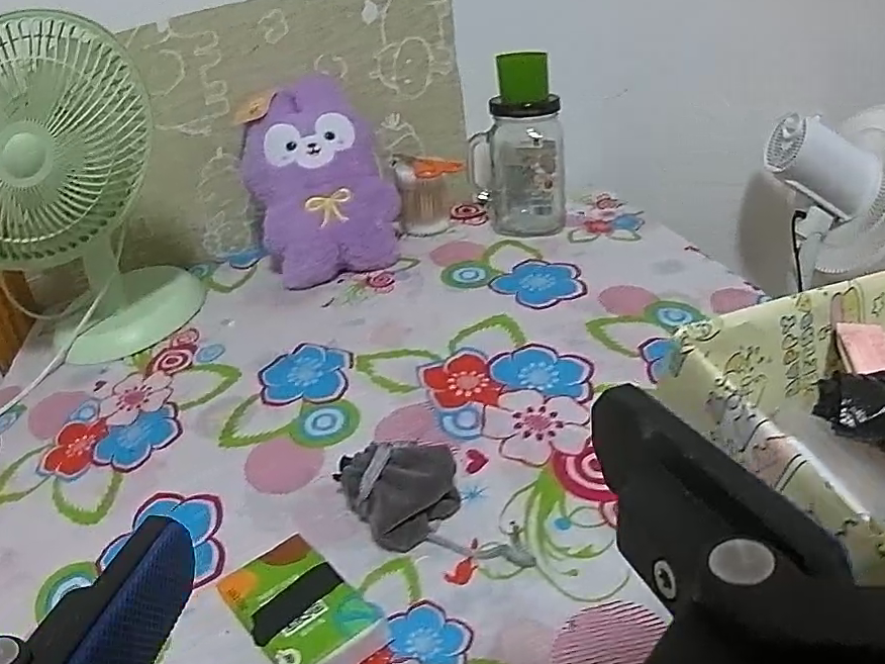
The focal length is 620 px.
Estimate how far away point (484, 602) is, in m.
0.280
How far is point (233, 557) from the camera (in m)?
0.316
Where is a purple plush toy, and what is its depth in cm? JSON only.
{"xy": [319, 187], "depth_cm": 56.8}
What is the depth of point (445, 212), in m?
0.670
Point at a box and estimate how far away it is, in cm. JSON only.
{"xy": [314, 626], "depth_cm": 25.0}
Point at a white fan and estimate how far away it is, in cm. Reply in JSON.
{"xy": [875, 178], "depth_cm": 67.6}
